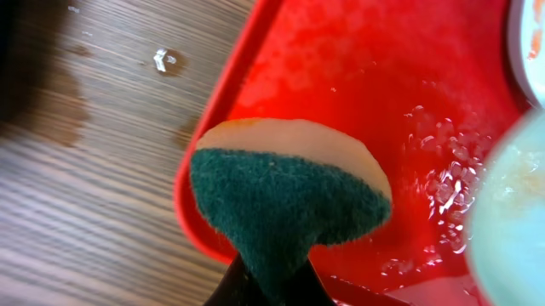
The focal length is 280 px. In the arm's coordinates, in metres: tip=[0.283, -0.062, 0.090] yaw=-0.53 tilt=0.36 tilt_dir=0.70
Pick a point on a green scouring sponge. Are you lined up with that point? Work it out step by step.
Green scouring sponge: at (290, 181)
Where the gripper would land: (253, 185)
Gap right in the picture: about 0.003 m
Gap up in the picture: about 0.029 m
Picture right, in the arm's axes = (cos(yaw), sin(yaw)) = (cos(-0.53), sin(-0.53)) = (0.863, -0.506)
Picture up, in the arm's axes = (-sin(yaw), cos(yaw)) = (0.506, 0.863)
Move = gap right * picture right + gap up * picture up = 0.003 * (0.863, -0.506) + 0.029 * (0.506, 0.863) = (0.017, 0.024) m
Target = tip + move = (0.283, -0.062) + (0.017, 0.024) = (0.300, -0.038) m
Length of the move = sqrt(0.017^2 + 0.024^2) = 0.029 m
Lined up (within 0.02 m)? 0.029 >= 0.02, so no
